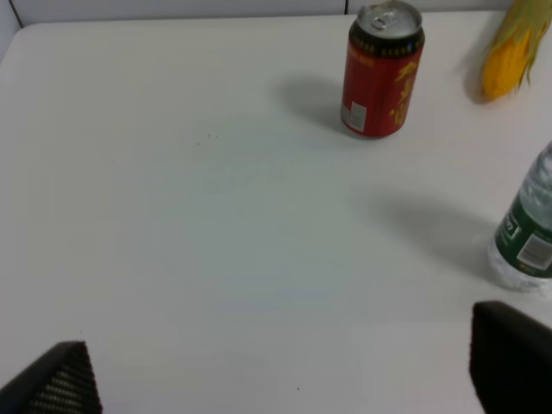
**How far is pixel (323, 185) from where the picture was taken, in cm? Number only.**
46.4

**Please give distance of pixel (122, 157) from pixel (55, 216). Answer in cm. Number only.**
8.0

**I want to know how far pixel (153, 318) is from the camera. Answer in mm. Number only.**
382

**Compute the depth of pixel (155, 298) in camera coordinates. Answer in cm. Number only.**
39.2

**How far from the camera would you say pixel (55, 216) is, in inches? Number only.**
17.3

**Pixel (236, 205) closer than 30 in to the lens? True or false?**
true

